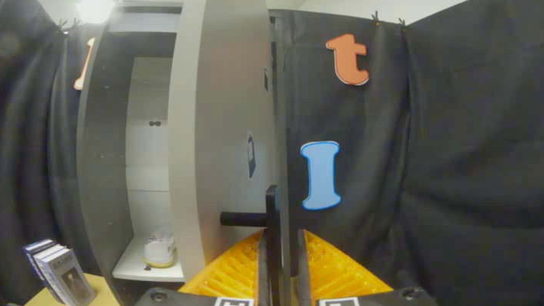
Which one's further back, the spot at pixel x=412, y=276 or the cabinet at x=100, y=153? Answer in a sentence. The more distant is the spot at pixel x=412, y=276.
Compare the spot at pixel x=412, y=206 with the white shelf at x=131, y=268: which one is closer to the camera? Answer in a sentence. It's the white shelf at x=131, y=268.
Nearer to camera: the spot at pixel x=439, y=13, or the spot at pixel x=127, y=143? Answer in a sentence. I'd say the spot at pixel x=127, y=143.
What is the distance between the white shelf at x=131, y=268 and the cabinet at x=100, y=153, measured point to point? A rough figure will do. Tell me briefly. roughly 272 millimeters
From where the camera stands, is the spot at pixel x=474, y=6 or the spot at pixel x=192, y=268 closer? Answer in a sentence. The spot at pixel x=192, y=268 is nearer.
What distance separates the spot at pixel x=374, y=98 from the camera? A rough figure will do. Answer in a sentence. It's 921 millimeters away.
Please determine how far apart the spot at pixel x=127, y=143 and the spot at pixel x=439, y=13 are. A rough figure will do. Answer in a sentence. My estimate is 1296 millimeters.
So how far is the spot at pixel x=374, y=98 from the spot at pixel x=412, y=206? A rough figure will do. Tell me briefly. 540 millimeters
